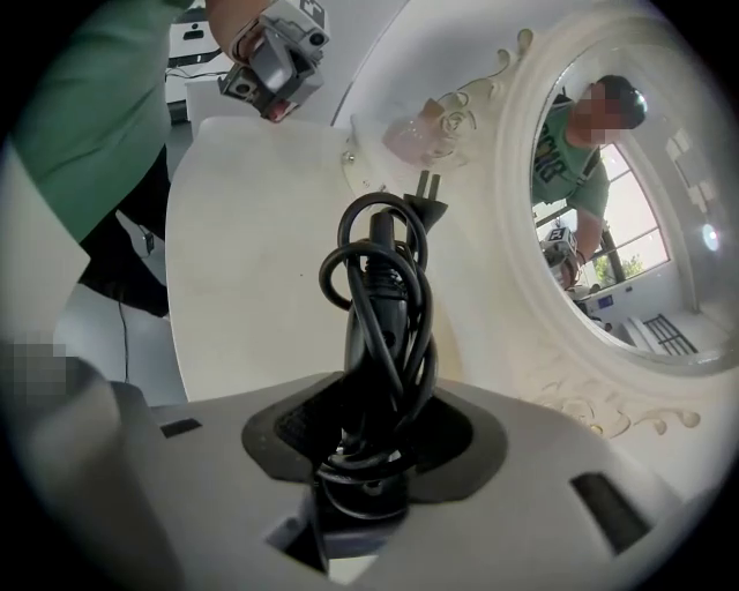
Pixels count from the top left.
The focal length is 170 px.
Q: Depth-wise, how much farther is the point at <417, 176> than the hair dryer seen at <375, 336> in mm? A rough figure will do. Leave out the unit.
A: 174
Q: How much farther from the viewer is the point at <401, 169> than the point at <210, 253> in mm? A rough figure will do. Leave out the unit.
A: 74
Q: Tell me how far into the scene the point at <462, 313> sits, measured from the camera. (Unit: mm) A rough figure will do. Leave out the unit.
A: 268
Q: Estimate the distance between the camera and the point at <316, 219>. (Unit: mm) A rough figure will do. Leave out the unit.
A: 254
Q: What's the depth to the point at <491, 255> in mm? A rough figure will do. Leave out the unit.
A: 252
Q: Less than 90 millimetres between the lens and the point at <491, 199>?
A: Nope
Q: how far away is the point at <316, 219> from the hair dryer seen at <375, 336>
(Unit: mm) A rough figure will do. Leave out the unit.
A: 234
